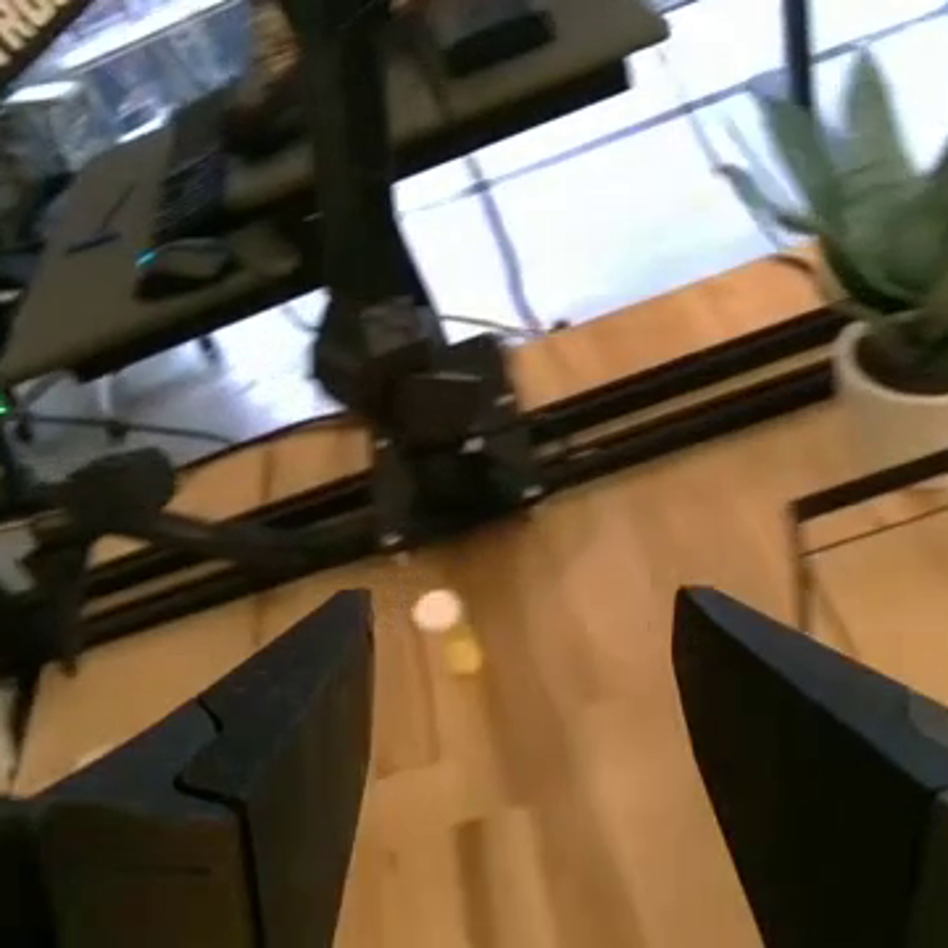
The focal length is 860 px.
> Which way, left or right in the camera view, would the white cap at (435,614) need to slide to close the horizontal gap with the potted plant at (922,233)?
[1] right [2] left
[1]
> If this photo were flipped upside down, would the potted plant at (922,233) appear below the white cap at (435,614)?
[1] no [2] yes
[2]
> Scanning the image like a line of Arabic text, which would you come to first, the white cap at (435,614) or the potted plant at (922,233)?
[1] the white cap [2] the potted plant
[2]
